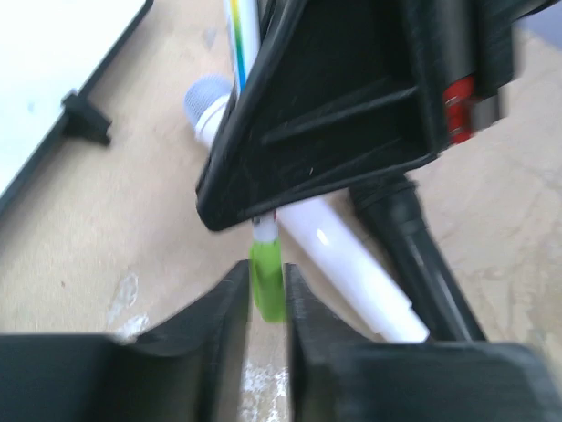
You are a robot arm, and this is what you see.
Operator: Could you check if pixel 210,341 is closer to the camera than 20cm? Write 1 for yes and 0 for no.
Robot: 1
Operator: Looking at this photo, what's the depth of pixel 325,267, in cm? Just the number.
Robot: 23.4
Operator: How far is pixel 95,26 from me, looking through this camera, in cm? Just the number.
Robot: 26.0
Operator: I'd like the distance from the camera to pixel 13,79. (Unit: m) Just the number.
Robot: 0.220
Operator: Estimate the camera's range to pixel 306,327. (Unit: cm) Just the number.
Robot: 7.9
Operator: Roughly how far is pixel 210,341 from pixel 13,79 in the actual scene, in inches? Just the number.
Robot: 9.3
